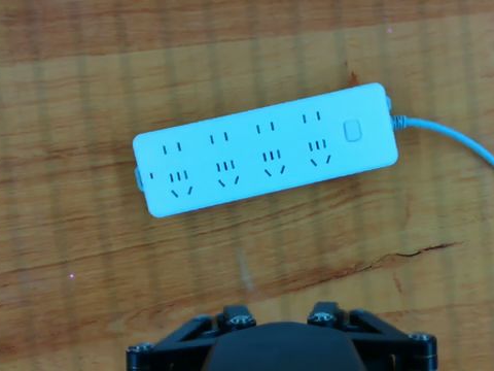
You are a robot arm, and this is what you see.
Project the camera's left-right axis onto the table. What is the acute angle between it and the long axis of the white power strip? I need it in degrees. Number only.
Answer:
13
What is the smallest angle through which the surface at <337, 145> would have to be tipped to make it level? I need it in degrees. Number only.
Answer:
1
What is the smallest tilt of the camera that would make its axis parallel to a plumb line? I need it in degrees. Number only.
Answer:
2
